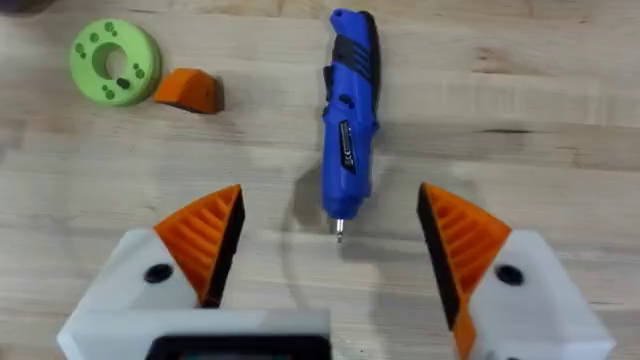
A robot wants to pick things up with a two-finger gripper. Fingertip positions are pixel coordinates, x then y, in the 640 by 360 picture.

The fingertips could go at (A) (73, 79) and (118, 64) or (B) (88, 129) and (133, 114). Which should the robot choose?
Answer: A

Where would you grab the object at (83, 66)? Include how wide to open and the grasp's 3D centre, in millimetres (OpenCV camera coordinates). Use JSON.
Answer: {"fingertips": [[124, 63], [125, 18]], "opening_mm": 47, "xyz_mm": [-212, -142, 389]}

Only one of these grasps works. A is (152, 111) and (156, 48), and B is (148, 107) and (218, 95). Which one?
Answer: B

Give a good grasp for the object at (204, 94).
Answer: [[163, 53], [204, 125]]

